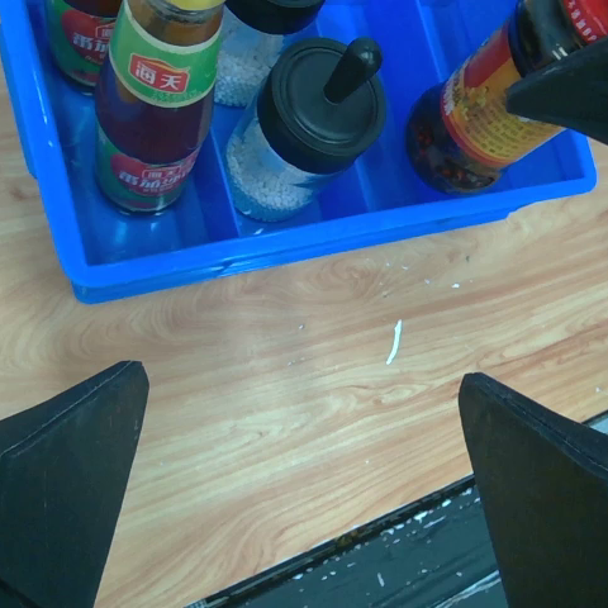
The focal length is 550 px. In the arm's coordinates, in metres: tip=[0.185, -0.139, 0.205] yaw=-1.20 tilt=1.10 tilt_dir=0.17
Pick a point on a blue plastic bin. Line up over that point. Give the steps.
Blue plastic bin: at (447, 28)
Spot straight below the gripper: (180, 395)
Gap right in the picture ≈ 0.195 m
Gap up in the picture ≈ 0.303 m
Picture right, in the arm's axes = (cos(yaw), sin(yaw)) = (cos(-1.20), sin(-1.20)) = (0.362, -0.932)
Picture up, in the arm's axes = (-sin(yaw), cos(yaw)) = (0.932, 0.362)
Move = gap right × picture right + gap up × picture up = 0.195 × (0.362, -0.932) + 0.303 × (0.932, 0.362) = (0.353, -0.072) m
Goal = tip + move = (0.185, -0.139) + (0.353, -0.072) = (0.538, -0.211) m
Distance to move = √(0.353² + (-0.072)²) = 0.360 m
Lined up already (within 0.02 m)? 0.360 ≥ 0.02, so no
